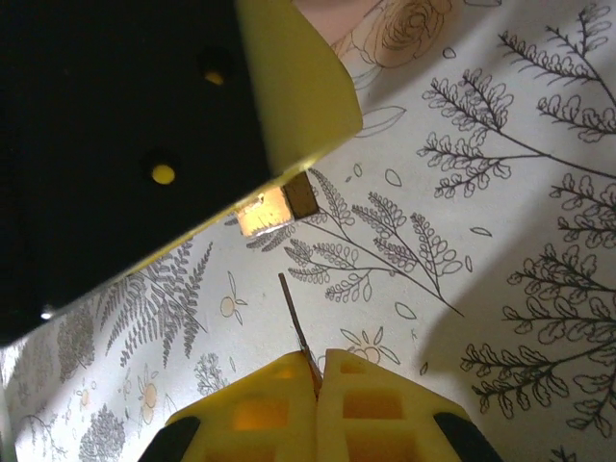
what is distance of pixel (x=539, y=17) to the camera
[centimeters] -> Estimated at 8.8 centimeters.
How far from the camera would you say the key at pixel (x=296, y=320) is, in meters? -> It's roughly 0.119 meters from the lens.
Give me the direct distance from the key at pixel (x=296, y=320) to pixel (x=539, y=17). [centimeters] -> I get 10.3 centimeters.
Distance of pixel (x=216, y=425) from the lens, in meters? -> Roughly 0.061 meters.
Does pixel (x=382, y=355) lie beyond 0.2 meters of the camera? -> No.
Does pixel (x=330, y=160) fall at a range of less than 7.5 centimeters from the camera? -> No.
